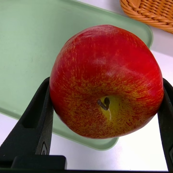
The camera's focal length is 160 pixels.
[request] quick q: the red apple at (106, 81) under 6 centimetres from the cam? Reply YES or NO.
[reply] NO
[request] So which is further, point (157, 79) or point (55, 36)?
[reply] Point (55, 36)
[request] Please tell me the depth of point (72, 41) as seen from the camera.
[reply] 8.8 centimetres
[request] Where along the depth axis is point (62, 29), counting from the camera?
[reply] 32.7 centimetres
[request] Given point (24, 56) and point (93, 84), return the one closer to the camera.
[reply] Point (93, 84)
